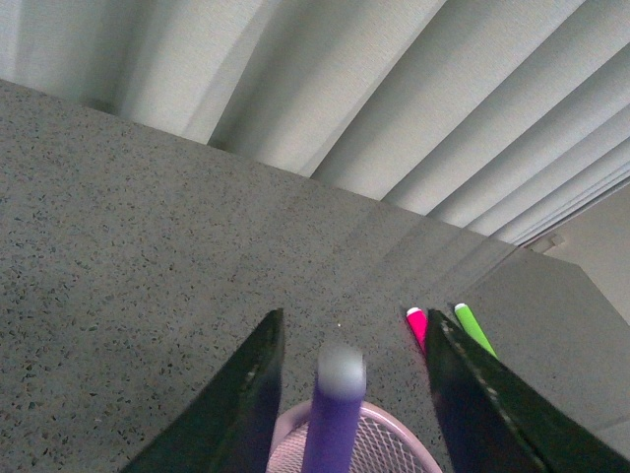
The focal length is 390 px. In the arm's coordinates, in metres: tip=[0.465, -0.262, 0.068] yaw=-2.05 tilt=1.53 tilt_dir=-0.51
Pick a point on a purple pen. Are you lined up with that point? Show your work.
Purple pen: pixel (340, 383)
Going straight down, the gripper lands: below the picture
Error right in the picture ≈ -0.002 m
Error up in the picture ≈ -0.017 m, after correcting for the viewing angle (in raw pixels, the point is above the landing spot)
Picture right, in the arm's axes = (cos(yaw), sin(yaw)) = (cos(-2.05), sin(-2.05)) = (-0.461, -0.887)
Picture up, in the arm's axes = (-sin(yaw), cos(yaw)) = (0.887, -0.461)
Move = error right × picture right + error up × picture up = -0.002 × (-0.461, -0.887) + (-0.017) × (0.887, -0.461) = (-0.014, 0.010) m
Goal = tip + move = (0.465, -0.262) + (-0.014, 0.010) = (0.451, -0.252) m
Distance to move = √((-0.014)² + 0.010²) = 0.017 m
Lined up (within 0.02 m)? 0.017 < 0.02, so yes
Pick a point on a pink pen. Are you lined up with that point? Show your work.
Pink pen: pixel (416, 317)
Going straight down, the gripper lands: below the picture
Error right in the picture ≈ 0.185 m
Error up in the picture ≈ 0.208 m
Picture right, in the arm's axes = (cos(yaw), sin(yaw)) = (cos(-2.05), sin(-2.05)) = (-0.461, -0.887)
Picture up, in the arm's axes = (-sin(yaw), cos(yaw)) = (0.887, -0.461)
Move = error right × picture right + error up × picture up = 0.185 × (-0.461, -0.887) + 0.208 × (0.887, -0.461) = (0.099, -0.260) m
Goal = tip + move = (0.465, -0.262) + (0.099, -0.260) = (0.564, -0.522) m
Distance to move = √(0.099² + (-0.260)²) = 0.278 m
Lined up (within 0.02 m)? 0.278 ≥ 0.02, so no
